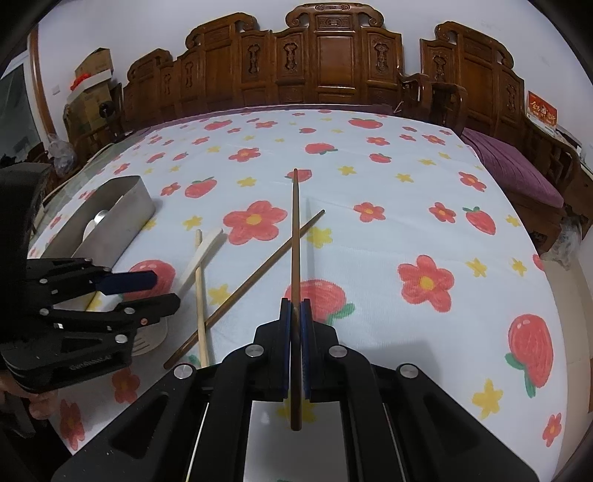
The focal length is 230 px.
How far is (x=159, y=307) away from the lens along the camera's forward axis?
139 mm

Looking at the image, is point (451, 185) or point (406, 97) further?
point (406, 97)

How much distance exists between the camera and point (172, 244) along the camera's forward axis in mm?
226

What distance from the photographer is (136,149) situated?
540 mm

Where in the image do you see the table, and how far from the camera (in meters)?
(408,185), 0.265 meters

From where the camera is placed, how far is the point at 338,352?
0.253 feet

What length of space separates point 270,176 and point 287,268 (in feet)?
0.520

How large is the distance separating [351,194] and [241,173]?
0.528 feet

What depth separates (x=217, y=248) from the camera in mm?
216

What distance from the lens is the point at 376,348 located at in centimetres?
14.0

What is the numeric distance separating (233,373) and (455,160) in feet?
1.499

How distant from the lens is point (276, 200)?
0.260 metres

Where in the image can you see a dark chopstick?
[295, 230]

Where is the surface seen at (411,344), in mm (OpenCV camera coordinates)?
(83, 67, 138)

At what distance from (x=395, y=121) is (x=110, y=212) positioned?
60.0cm

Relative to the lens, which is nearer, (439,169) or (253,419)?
(253,419)

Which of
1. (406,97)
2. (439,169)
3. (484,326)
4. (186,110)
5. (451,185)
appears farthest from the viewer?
(186,110)

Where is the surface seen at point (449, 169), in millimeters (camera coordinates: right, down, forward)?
(252, -132, 296)

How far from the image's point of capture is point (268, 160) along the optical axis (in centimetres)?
33.3
